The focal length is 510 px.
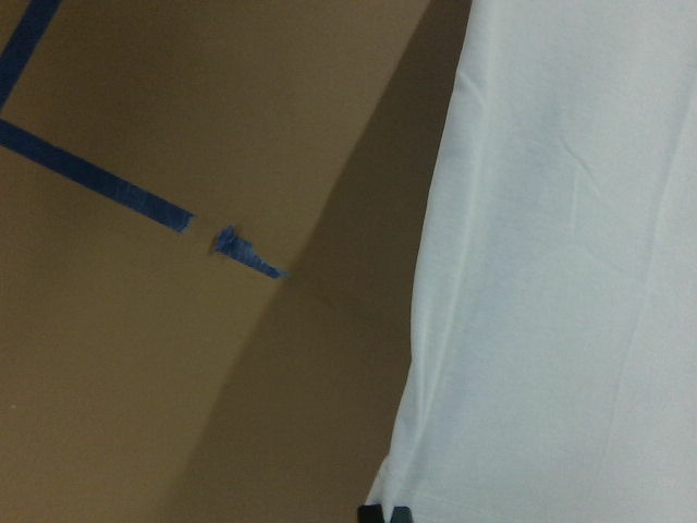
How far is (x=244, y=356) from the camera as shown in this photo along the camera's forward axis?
23.6cm

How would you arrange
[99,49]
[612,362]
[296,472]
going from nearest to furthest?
[99,49], [296,472], [612,362]

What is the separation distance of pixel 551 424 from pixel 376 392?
9.3 cm

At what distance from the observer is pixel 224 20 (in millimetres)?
227

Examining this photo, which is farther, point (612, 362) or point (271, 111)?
point (612, 362)

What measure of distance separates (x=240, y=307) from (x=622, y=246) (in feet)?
0.65

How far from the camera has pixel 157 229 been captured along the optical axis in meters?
0.23

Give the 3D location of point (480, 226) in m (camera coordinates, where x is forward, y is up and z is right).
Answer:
(0.245, 0.019, 0.064)

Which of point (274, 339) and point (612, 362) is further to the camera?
point (612, 362)

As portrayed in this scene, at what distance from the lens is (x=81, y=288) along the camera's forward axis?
0.22 m

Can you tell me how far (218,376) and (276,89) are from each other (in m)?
0.14

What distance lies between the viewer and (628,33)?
0.856 feet

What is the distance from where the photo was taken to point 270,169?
0.23m

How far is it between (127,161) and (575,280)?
0.732ft

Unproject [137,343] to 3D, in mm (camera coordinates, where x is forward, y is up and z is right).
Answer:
(227, -36, -95)

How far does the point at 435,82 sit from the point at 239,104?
0.09 m

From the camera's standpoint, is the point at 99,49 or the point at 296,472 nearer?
the point at 99,49

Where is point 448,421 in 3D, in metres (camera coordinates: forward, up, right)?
(0.238, -0.073, 0.046)

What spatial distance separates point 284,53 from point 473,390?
18.1 cm

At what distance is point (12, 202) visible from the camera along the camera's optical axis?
0.21m

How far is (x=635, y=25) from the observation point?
0.26 m

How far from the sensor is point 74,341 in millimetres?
222

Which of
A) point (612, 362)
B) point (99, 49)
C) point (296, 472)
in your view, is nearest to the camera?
point (99, 49)
